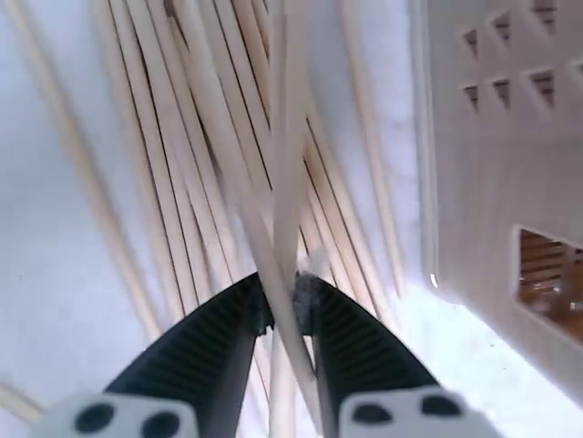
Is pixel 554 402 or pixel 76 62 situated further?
pixel 554 402

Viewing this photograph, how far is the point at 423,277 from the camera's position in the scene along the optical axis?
0.594 feet

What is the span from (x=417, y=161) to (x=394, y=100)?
0.087 ft

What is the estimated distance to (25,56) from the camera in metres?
0.14

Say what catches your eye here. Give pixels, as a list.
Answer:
- basket wall [501,165]

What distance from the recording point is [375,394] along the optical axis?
80 mm

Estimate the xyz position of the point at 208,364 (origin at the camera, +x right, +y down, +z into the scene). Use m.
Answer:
(-0.020, 0.032, 0.091)

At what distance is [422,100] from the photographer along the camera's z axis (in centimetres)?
16.3

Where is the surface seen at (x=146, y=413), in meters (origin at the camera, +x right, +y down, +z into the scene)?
(-0.028, 0.035, 0.074)

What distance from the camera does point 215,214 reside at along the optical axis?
0.16 meters

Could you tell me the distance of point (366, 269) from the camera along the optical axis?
6.90 inches

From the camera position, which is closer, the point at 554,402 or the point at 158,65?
the point at 158,65

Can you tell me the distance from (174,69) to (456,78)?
0.330 feet

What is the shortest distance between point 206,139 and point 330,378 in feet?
0.34

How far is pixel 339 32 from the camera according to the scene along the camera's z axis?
153 mm

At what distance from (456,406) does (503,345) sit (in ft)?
0.46

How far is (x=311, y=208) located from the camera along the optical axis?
167 millimetres
